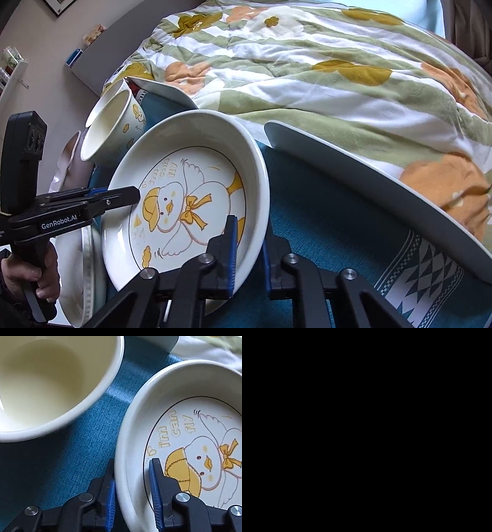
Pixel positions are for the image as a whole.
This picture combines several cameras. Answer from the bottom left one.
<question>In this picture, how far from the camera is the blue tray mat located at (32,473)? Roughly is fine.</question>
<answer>About 5 inches.</answer>
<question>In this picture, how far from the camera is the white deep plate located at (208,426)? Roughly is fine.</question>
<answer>About 6 inches.</answer>
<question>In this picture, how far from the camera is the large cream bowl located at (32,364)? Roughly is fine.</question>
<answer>About 5 inches.</answer>
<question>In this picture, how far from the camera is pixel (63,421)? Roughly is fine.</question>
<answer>About 3 inches.</answer>
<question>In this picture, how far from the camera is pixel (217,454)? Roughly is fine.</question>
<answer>About 6 inches.</answer>
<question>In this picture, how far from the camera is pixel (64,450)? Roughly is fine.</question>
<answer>About 5 inches.</answer>
